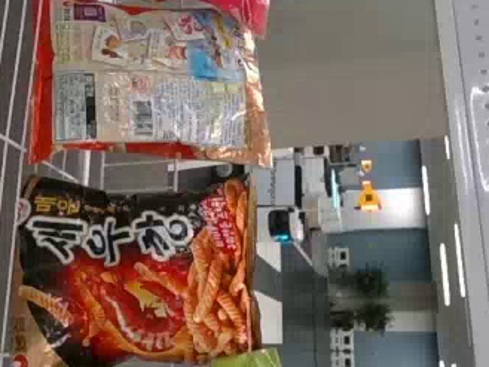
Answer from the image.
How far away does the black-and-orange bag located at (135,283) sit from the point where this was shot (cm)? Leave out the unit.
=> 45
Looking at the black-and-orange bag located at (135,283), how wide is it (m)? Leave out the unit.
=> 0.13
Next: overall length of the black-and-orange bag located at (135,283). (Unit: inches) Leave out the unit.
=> 7
